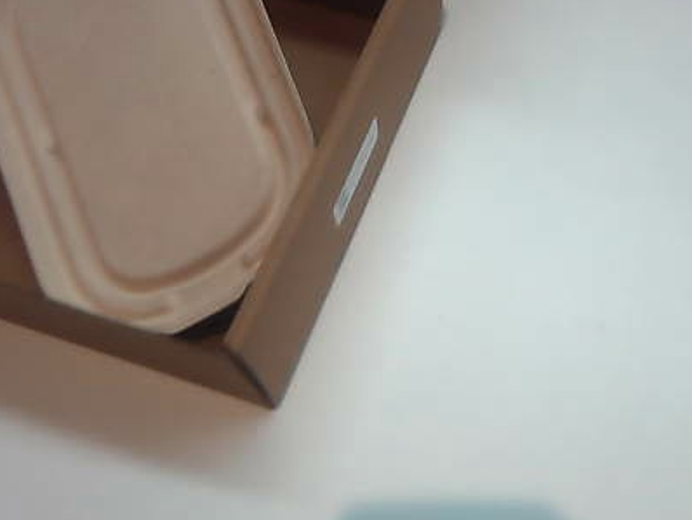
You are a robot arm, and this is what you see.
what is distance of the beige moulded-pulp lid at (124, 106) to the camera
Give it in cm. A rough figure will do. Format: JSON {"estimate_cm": 32}
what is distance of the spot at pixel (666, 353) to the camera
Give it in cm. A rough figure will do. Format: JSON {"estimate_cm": 28}
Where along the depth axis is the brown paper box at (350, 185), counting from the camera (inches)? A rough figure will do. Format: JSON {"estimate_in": 12}
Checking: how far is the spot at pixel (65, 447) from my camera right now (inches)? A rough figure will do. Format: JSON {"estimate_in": 12}
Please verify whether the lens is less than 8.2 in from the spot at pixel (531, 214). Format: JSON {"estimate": false}
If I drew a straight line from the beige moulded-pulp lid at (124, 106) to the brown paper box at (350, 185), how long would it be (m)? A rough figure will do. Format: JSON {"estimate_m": 0.10}
